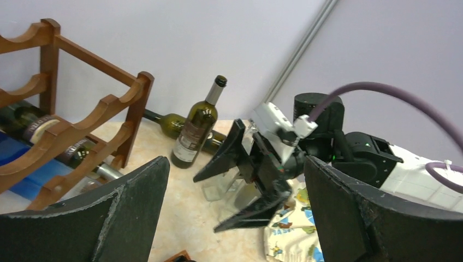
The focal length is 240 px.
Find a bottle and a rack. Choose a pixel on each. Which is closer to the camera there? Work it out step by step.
Bottle: pixel (201, 118), depth ≈ 59.4 cm
Rack: pixel (61, 136), depth ≈ 28.7 cm
Depths: 28.7 < 59.4
Closer: rack
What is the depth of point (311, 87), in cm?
94.3
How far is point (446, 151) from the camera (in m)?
0.652
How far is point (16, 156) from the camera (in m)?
0.408
